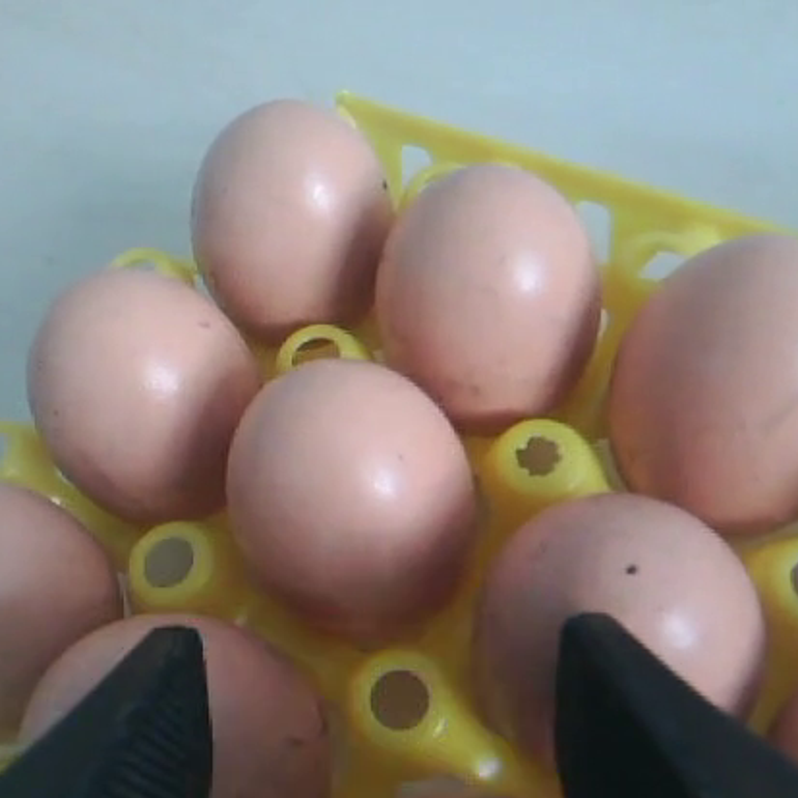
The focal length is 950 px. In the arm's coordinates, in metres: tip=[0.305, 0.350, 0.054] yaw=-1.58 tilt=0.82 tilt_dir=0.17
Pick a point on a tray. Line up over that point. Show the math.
Tray: pixel (536, 458)
Where the gripper would land: (406, 723)
Error right in the picture ≈ 0.023 m
Error up in the picture ≈ 0.044 m
Picture right, in the arm's axes = (cos(yaw), sin(yaw)) = (cos(-1.58), sin(-1.58)) = (-0.009, -1.000)
Picture up, in the arm's axes = (-sin(yaw), cos(yaw)) = (1.000, -0.009)
Move = error right * picture right + error up * picture up = 0.023 * (-0.009, -1.000) + 0.044 * (1.000, -0.009) = (0.044, -0.023) m
Goal = tip + move = (0.305, 0.350) + (0.044, -0.023) = (0.349, 0.327) m
Distance to move = sqrt(0.044^2 + (-0.023)^2) = 0.050 m
Lined up before moving (within 0.02 m)? 0.050 >= 0.02, so no
